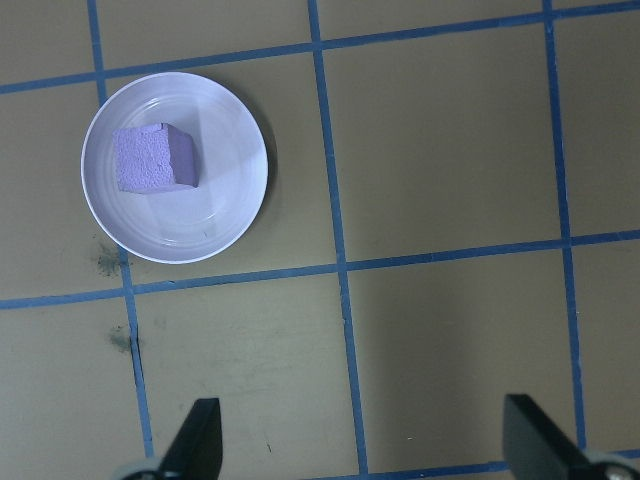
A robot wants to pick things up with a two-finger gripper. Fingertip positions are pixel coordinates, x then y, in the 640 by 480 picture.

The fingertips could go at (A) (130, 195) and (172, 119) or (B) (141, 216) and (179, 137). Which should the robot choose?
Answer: A

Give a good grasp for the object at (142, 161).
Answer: [[153, 204], [162, 116]]

